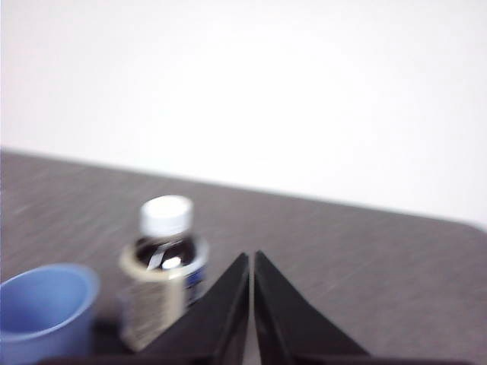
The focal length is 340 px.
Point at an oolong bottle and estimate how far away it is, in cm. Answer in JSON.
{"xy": [163, 265], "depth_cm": 23.7}
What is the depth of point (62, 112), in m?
0.753
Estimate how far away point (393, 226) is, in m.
0.681
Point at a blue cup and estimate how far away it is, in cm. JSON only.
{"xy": [46, 302], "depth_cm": 32.3}
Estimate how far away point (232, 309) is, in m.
0.084
